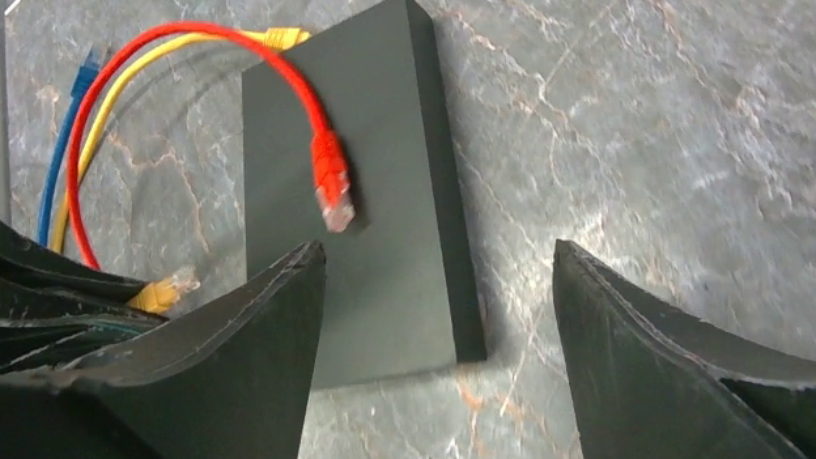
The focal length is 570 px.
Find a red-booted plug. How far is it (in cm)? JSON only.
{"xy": [328, 160], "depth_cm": 22.9}
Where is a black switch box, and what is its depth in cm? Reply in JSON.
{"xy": [402, 313], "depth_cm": 20.9}
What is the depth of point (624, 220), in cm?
20.4
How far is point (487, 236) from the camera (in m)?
0.23
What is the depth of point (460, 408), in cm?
21.6
